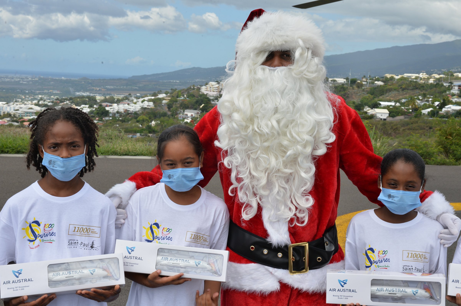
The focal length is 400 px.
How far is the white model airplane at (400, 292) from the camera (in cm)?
199.3
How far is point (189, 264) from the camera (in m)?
2.027
